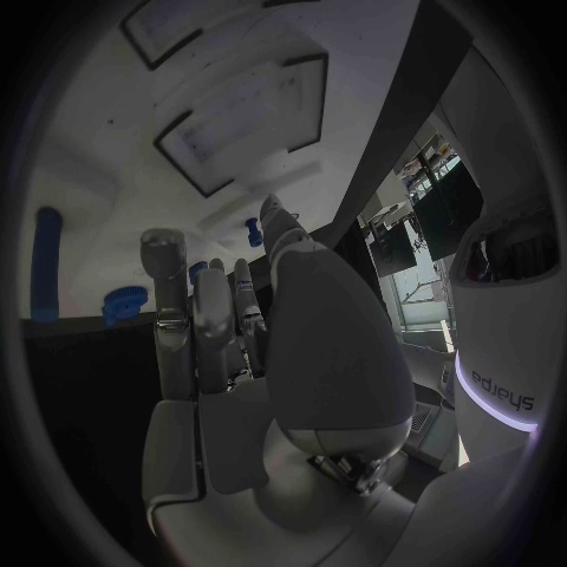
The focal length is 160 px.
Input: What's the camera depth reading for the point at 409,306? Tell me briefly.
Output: About 125.8 inches from the camera.
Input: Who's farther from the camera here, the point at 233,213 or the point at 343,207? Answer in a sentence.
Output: The point at 343,207 is more distant.
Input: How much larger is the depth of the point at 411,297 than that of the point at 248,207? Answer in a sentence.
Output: The gap is 116.2 inches.
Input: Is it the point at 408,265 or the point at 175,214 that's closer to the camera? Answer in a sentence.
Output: The point at 175,214 is closest.
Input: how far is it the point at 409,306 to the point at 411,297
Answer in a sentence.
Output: I'd say 9.3 inches.
